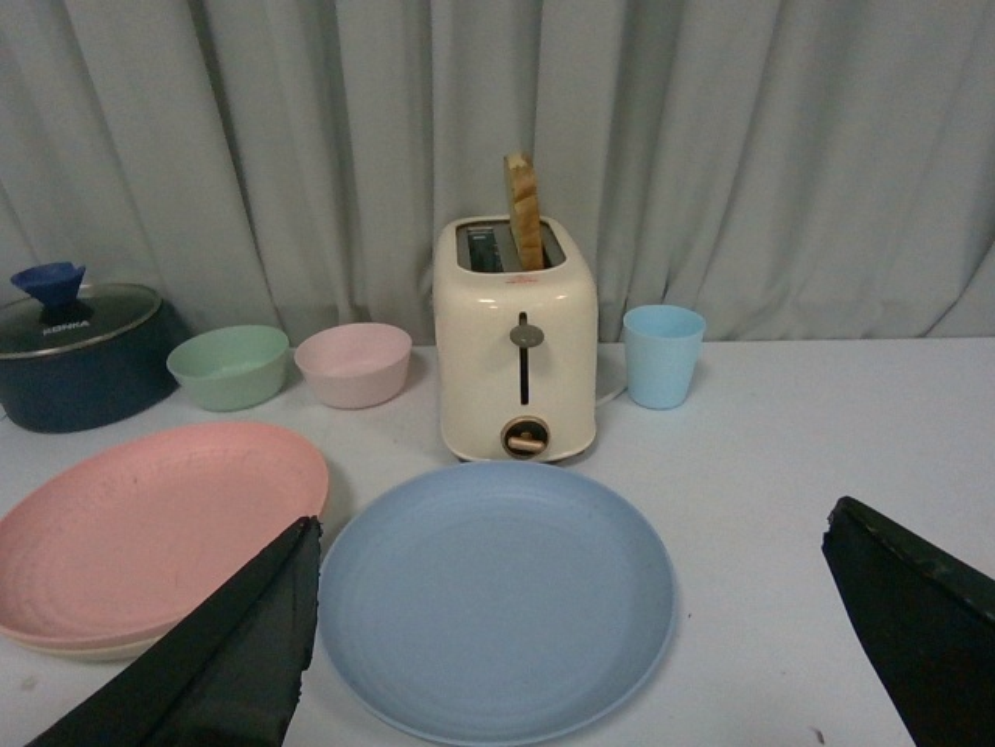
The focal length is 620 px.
The gripper-frame move from the fingertips to the blue plate at pixel <495, 599> is 0.4 inches to the left, 10.1 inches down and 8.0 inches forward.
In the pointing direction, the distance still to close between the jaws and the cream toaster at pixel <516, 330> is 13.0 inches.
